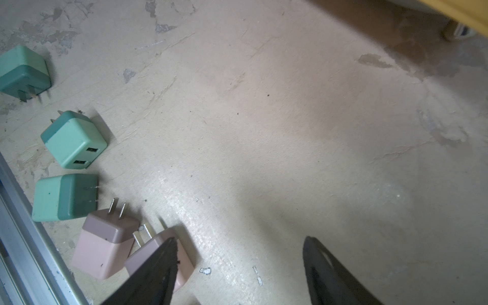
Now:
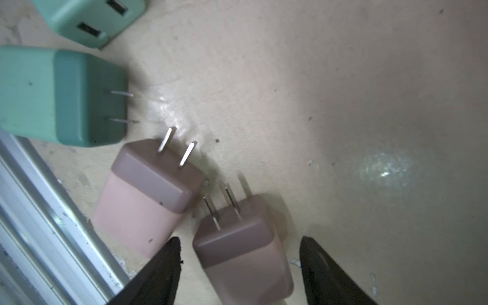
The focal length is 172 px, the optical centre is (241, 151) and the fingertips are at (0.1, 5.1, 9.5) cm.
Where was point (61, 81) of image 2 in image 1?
[63, 188]
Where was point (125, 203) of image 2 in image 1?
[89, 245]
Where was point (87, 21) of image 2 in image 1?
[78, 159]
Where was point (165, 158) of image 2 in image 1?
[114, 216]
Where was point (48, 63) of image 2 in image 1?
[58, 182]
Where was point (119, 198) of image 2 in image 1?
[85, 243]
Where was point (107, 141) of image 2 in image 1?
[83, 214]
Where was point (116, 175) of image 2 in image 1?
[84, 230]
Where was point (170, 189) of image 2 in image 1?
[112, 230]
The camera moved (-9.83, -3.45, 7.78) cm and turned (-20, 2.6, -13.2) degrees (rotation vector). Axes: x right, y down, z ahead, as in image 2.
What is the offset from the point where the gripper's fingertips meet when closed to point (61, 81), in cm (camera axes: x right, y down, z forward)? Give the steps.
In image 1: (63, 188)
Lens distortion: small, but non-square pixels can throw off triangulation
Depth ≈ 7.7 cm
Right of the camera ≈ -8.1 cm
Down from the camera ≈ -2.9 cm
From the fingertips = (right, down, depth) - fingertips = (-8.1, -2.9, 7.7) - (0.1, 5.1, 9.5) = (-8.2, -8.0, -1.8) cm
If I closed now, would that point be between the fingertips? no
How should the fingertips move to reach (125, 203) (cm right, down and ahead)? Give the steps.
In image 1: (89, 245)
Lens distortion: small, but non-square pixels can throw off triangulation
Depth ≈ 8.4 cm
Right of the camera = (x - centre x) · depth / focal length = (125 - 241) · 8.4 / 172 = -5.7 cm
Down from the camera = (y - centre y) · depth / focal length = (203 - 151) · 8.4 / 172 = 2.5 cm
From the fingertips = (right, down, depth) - fingertips = (-5.7, 2.5, 8.4) - (0.1, 5.1, 9.5) = (-5.8, -2.6, -1.1) cm
If I closed now, would that point be between the fingertips? no
